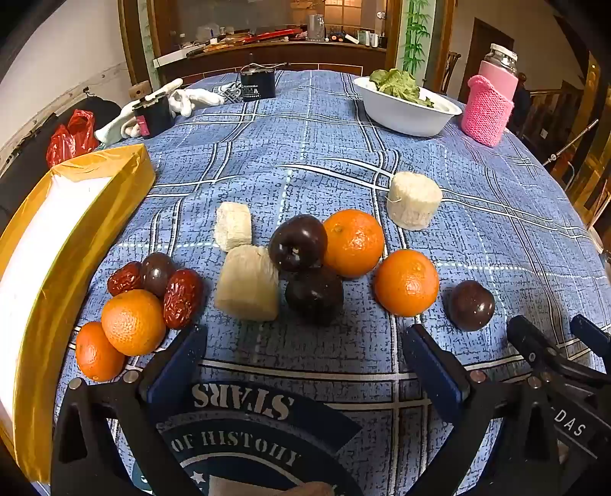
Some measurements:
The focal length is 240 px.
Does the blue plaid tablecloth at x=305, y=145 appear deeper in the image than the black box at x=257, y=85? No.
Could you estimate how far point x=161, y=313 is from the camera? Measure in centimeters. Looks like 9.7 centimeters.
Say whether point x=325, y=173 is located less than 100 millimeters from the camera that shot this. No.
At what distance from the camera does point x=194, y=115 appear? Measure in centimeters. I'd say 27.9 centimeters.
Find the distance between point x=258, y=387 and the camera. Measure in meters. Close to 0.096 meters.
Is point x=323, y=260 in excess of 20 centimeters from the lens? No.
